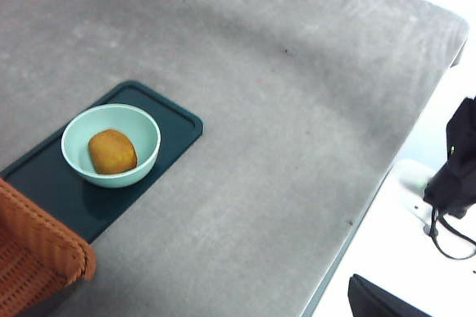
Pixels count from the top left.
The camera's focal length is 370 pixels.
the yellow-brown fruit distance to camera (cm): 47.2
the yellow-brown fruit span across (cm): 5.5
the bowl real width (cm): 12.1
est. distance the yellow-brown fruit at [112, 151] to the bowl at [75, 160] (cm): 5.3
